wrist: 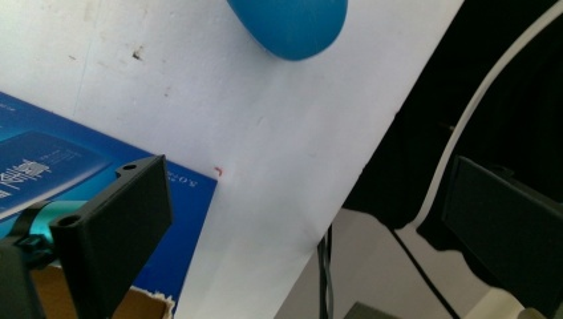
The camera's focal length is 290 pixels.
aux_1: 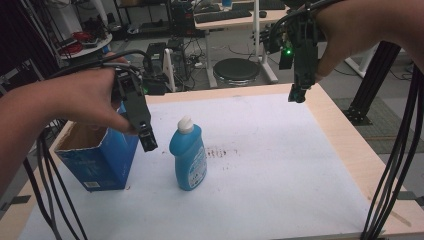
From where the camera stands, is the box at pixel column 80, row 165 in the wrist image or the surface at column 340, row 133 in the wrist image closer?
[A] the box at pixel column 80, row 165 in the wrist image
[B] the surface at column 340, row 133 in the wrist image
A
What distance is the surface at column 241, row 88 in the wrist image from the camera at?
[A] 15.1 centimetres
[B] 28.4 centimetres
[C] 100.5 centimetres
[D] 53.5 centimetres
B
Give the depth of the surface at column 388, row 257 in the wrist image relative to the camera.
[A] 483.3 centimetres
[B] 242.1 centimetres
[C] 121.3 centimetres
C
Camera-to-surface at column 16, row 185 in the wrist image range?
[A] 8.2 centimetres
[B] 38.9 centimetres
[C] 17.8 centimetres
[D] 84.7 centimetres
C
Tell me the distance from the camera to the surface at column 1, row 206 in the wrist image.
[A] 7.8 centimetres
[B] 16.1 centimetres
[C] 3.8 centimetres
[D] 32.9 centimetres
B
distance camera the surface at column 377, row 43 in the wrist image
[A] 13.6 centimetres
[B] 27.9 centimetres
B
